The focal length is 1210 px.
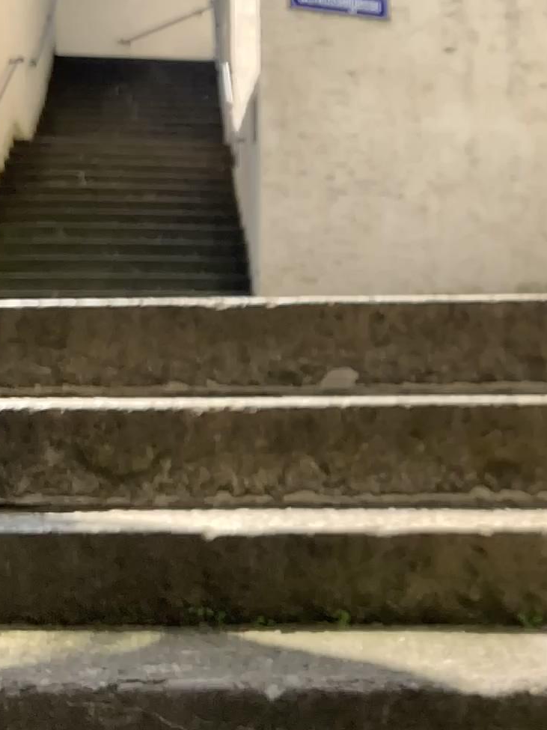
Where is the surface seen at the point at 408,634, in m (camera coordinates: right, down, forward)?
(0.19, 0.38, 1.71)

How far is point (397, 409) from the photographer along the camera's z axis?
2058 mm

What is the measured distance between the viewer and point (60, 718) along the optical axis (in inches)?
59.7

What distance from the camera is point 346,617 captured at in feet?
5.84

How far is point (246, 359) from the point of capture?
2.33 meters

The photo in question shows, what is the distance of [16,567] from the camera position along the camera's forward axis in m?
1.82

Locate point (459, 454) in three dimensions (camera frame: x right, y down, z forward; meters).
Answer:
(0.31, 0.15, 2.03)

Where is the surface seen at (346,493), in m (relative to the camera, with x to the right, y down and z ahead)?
(0.12, 0.22, 2.03)

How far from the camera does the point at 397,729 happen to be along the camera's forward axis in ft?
4.87

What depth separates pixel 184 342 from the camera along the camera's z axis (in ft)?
7.71

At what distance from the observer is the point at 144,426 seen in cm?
210

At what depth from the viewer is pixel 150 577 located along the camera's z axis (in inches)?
71.1
